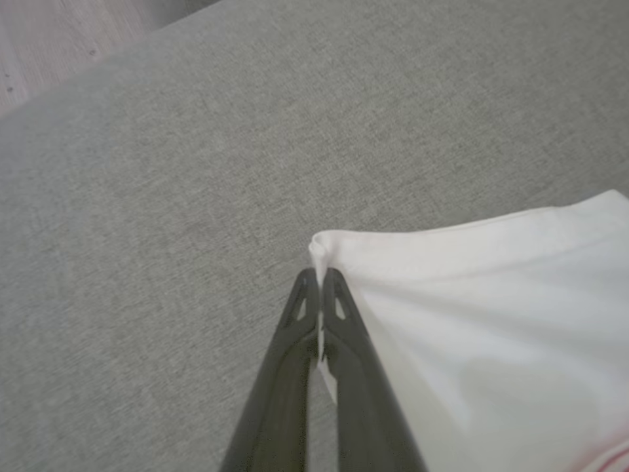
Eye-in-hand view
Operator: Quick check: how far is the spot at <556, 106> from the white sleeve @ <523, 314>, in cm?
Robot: 8.9cm
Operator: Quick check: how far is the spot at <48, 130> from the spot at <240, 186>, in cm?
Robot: 10.0cm
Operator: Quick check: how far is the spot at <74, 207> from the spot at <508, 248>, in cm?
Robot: 17.5cm
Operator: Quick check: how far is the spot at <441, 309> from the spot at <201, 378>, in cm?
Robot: 9.0cm
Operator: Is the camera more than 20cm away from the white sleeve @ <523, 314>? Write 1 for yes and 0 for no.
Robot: 0
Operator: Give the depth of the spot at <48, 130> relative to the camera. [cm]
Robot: 14.8cm
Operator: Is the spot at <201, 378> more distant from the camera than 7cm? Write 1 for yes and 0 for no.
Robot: 1
